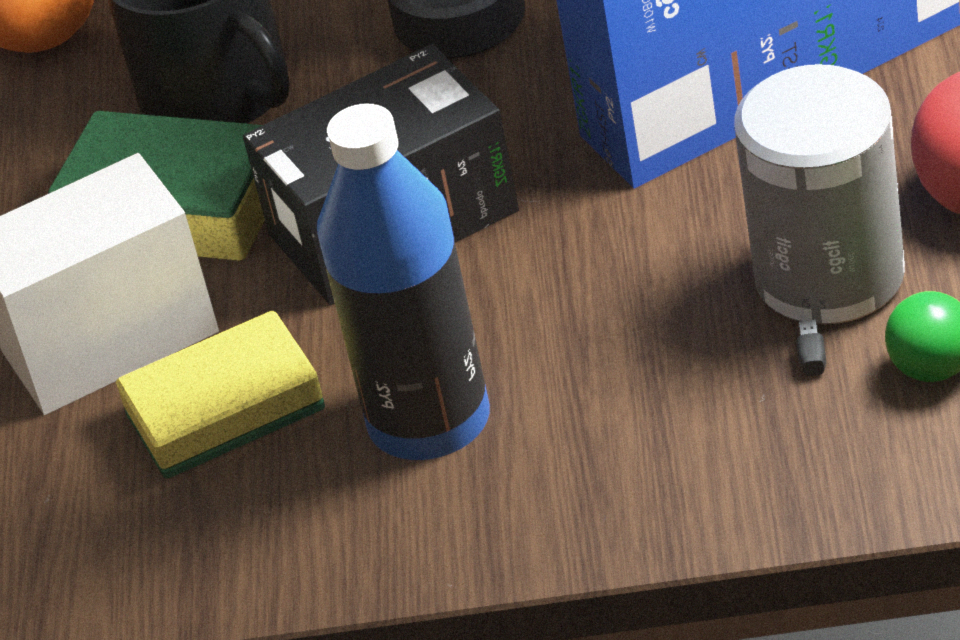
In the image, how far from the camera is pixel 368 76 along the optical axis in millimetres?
1686

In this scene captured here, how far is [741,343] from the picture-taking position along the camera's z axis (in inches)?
63.06

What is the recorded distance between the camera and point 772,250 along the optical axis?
1577mm

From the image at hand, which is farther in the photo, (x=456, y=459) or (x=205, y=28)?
(x=205, y=28)

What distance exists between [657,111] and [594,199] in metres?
0.059

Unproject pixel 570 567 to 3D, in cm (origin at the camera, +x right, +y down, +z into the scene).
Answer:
(4.2, 11.4, 151.2)

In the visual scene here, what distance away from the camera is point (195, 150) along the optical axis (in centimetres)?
171.7

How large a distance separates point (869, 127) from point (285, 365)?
1.008 ft

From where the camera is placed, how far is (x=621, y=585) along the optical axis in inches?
59.03

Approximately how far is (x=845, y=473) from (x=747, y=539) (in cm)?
5.9

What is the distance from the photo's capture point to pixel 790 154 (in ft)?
5.019

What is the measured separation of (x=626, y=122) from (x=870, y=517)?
10.66 inches

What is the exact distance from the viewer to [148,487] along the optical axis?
159.3 cm

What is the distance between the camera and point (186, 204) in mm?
1686

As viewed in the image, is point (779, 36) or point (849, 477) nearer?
point (849, 477)

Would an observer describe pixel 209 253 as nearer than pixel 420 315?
No

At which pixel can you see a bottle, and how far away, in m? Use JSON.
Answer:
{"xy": [399, 294], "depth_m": 1.504}

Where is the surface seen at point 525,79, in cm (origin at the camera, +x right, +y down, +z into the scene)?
(2.5, -13.0, 177.6)

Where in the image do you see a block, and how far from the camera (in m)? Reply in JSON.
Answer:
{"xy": [98, 283], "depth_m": 1.610}
